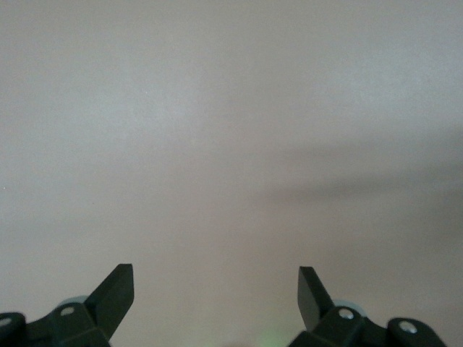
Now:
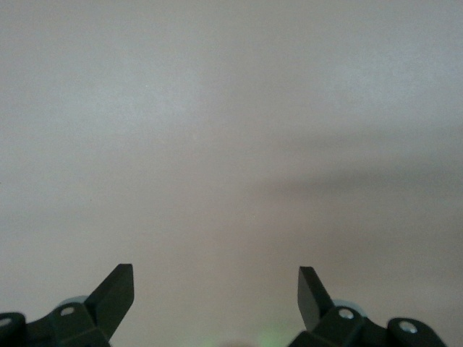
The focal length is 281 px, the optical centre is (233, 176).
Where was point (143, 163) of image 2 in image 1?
[143, 167]
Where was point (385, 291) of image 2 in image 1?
[382, 291]
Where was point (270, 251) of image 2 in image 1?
[268, 252]
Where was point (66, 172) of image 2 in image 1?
[69, 176]
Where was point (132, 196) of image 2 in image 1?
[132, 199]
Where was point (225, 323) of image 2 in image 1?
[225, 324]
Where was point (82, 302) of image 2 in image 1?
on the gripper
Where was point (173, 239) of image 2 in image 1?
[173, 241]
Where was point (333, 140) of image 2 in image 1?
[327, 142]
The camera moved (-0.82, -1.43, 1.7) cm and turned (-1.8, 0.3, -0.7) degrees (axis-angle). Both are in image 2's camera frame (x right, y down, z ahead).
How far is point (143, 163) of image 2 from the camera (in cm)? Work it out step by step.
Same point in image 1: (143, 167)
Lens distortion: small
With the camera's turn undone = (143, 167) rotated by (1.8, -0.3, 0.7) degrees = (141, 157)
Disparity in y = 157 − 163 = -6 px, too small to triangulate
Depth by eye ≈ 57.8 cm
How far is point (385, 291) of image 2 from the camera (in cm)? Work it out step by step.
Same point in image 1: (382, 291)
Lens distortion: small
With the camera's turn undone = (382, 291) rotated by (1.8, -0.3, 0.7) degrees = (377, 282)
Disparity in y = 282 − 291 = -9 px, too small to triangulate
Depth by eye ≈ 63.3 cm
